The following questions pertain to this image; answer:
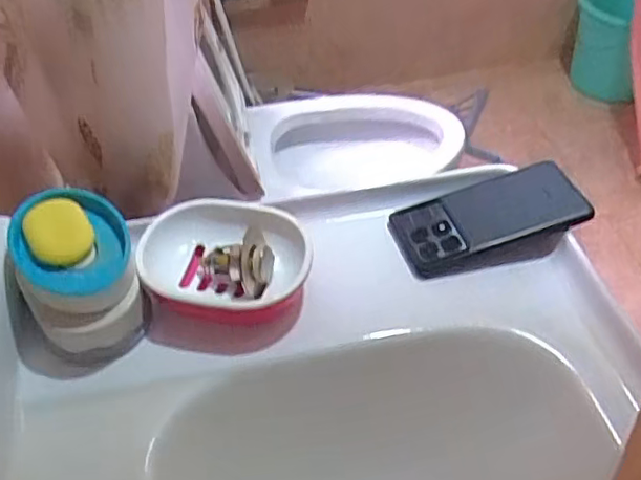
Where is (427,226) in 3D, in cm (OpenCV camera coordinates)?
(9.6, -1.2, 58.1)

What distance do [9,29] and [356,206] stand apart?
0.353 m

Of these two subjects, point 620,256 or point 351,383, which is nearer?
point 351,383

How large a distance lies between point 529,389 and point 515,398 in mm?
14

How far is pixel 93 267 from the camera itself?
48.7 centimetres

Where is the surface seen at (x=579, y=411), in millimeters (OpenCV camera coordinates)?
(212, 141, 535)

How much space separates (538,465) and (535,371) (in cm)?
8.1

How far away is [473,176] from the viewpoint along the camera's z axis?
24.08 inches

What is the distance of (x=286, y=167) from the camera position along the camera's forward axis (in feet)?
4.975

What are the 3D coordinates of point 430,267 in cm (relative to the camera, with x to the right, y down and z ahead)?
(9.4, 2.4, 55.2)

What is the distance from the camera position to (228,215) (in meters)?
0.559

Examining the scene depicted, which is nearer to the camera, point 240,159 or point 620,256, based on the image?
point 240,159

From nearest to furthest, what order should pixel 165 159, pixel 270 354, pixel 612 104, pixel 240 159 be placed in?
1. pixel 270 354
2. pixel 165 159
3. pixel 240 159
4. pixel 612 104

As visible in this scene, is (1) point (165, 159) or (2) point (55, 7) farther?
(1) point (165, 159)

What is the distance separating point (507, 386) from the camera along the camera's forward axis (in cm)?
53.1

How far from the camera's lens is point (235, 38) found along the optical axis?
2.023 meters

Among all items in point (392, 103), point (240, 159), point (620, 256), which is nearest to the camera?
point (240, 159)

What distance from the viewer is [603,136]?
204.5cm

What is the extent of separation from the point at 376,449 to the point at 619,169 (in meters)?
1.783

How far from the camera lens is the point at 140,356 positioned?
0.495m

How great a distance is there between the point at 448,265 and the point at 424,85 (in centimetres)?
185.5

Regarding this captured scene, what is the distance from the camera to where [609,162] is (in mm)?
2020

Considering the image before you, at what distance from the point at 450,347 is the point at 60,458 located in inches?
12.32
